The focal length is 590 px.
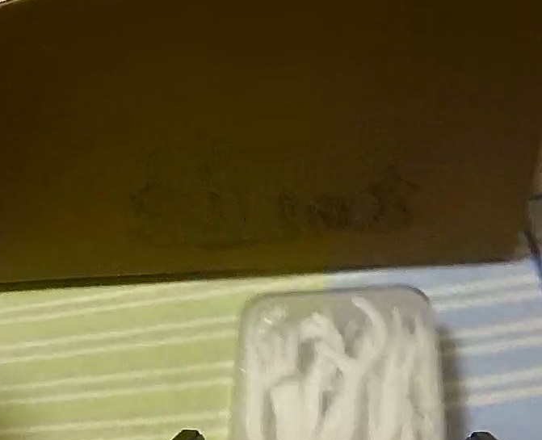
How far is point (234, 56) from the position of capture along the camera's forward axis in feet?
0.460

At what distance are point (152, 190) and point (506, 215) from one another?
109 millimetres

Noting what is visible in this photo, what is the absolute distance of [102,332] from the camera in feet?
0.698

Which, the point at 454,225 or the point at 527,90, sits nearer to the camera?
the point at 527,90

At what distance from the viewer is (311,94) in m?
0.148

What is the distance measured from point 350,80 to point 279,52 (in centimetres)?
1.9

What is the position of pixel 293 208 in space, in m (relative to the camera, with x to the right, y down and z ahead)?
(0.007, -0.003, 0.184)

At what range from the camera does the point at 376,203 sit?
179 mm

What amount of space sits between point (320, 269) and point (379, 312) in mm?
64

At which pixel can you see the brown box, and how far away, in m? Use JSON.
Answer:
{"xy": [175, 80], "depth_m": 0.147}

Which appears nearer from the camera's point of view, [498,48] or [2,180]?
[498,48]

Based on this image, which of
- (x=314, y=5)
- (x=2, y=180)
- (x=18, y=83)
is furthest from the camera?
(x=2, y=180)

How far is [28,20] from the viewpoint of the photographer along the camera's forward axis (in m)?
0.132

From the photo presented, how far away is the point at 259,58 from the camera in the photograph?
14.0cm

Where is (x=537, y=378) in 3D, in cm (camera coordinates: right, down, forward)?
(8.3, 4.8, 17.1)

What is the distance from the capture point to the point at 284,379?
0.139 metres

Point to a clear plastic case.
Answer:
[341,435]

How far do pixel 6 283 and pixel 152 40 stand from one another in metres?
0.147

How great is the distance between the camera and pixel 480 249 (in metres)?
0.194
